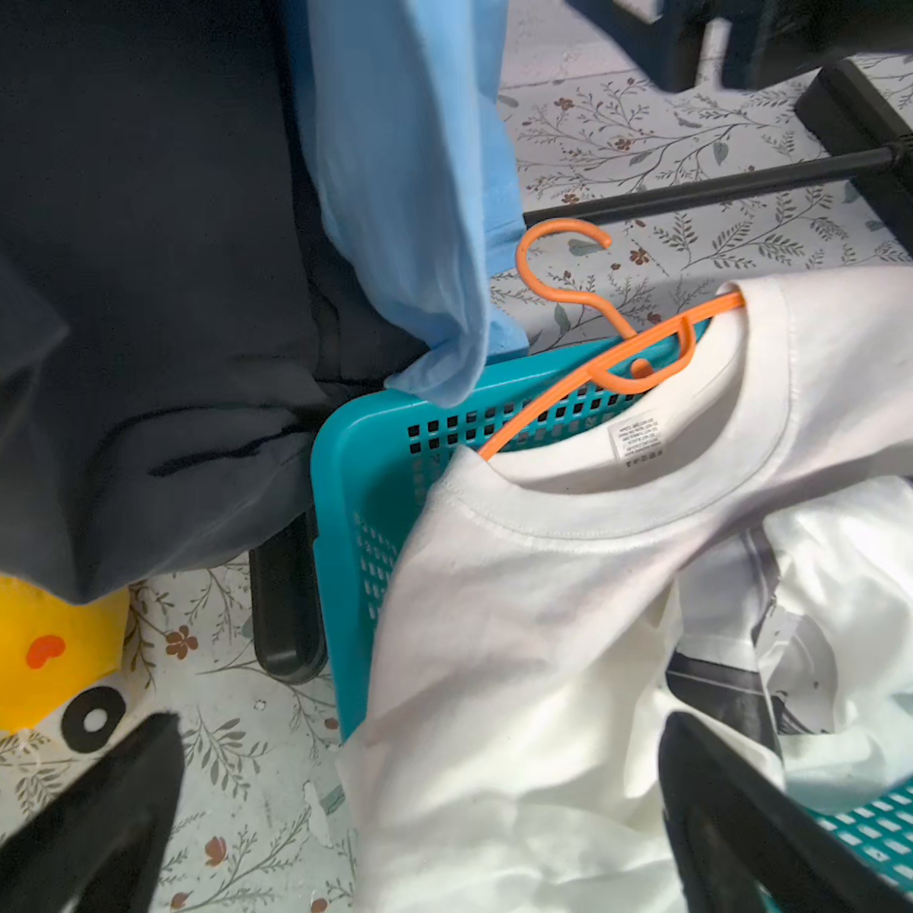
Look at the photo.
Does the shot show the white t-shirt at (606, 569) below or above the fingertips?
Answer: Above
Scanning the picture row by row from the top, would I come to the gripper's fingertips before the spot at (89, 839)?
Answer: Yes
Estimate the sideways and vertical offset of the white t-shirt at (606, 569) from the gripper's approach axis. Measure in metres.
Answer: Right: 0.070 m and down: 0.043 m
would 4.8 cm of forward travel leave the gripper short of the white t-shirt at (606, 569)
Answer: Yes
